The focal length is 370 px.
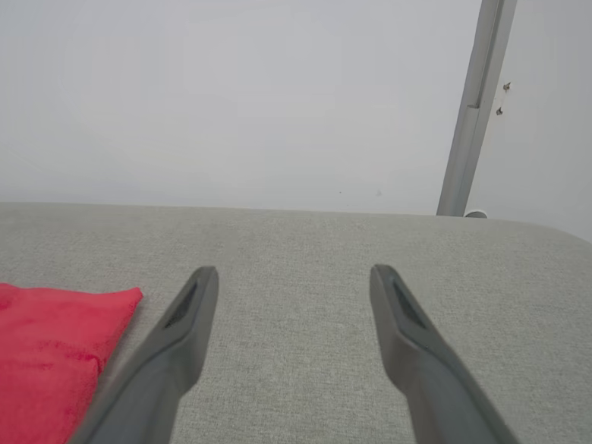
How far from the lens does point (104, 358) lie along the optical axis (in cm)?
24.9

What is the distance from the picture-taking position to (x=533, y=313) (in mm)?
323

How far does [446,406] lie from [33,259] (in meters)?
0.426

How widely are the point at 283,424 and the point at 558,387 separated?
19.0cm

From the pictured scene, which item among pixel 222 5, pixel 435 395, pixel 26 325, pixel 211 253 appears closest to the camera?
pixel 435 395

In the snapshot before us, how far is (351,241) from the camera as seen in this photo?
40.5 cm

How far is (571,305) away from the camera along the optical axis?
33.5cm

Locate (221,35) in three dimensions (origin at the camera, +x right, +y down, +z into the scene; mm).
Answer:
(-112, -279, 545)

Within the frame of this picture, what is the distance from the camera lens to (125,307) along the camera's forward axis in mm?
286

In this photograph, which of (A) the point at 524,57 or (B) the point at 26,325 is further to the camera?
(A) the point at 524,57

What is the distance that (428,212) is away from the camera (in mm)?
686

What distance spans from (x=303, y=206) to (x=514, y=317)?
42.6 cm

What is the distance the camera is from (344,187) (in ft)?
2.196

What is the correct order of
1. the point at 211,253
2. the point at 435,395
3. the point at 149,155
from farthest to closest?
the point at 149,155
the point at 211,253
the point at 435,395

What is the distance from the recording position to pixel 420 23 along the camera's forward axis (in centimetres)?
52.8

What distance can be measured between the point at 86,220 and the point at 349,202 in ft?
1.396

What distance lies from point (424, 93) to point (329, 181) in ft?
0.682

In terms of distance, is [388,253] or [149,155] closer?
[388,253]

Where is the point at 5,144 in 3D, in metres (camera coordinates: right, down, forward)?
(-0.532, -0.141, 0.652)

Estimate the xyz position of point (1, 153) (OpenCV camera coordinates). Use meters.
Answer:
(-0.547, -0.127, 0.662)

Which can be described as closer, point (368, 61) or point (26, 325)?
point (26, 325)

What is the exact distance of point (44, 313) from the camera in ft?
0.840

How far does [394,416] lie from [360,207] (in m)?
0.476
